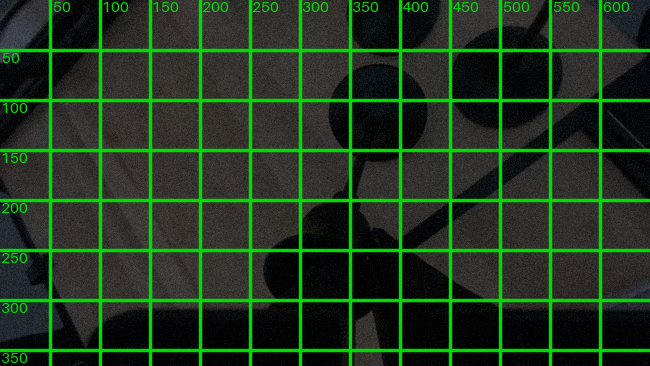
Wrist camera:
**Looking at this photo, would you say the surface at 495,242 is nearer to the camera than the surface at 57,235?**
Yes

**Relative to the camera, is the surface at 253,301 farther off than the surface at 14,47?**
No

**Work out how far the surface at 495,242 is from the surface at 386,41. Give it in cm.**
25.0 cm

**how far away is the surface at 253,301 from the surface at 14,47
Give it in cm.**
61.9 cm

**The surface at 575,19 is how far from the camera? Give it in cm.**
21.4 cm

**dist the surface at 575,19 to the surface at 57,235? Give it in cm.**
72.2 cm

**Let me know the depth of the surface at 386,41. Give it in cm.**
24.0 cm

